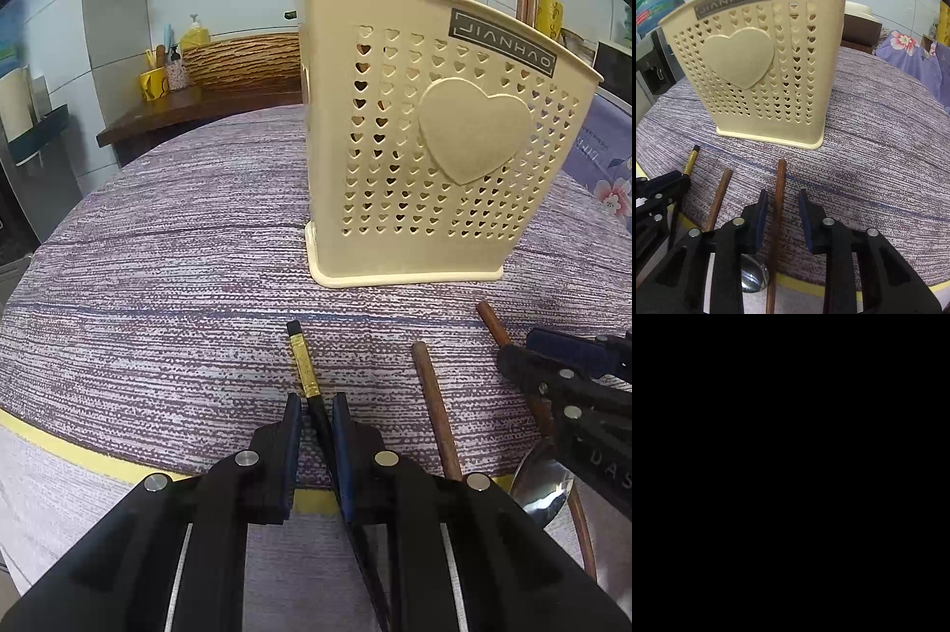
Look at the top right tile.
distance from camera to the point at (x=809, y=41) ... 6.5 cm
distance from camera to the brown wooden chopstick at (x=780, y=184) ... 13.5 cm
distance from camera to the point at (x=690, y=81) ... 10.4 cm
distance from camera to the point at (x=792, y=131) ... 14.3 cm
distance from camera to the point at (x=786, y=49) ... 7.2 cm
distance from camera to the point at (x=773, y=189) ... 13.5 cm
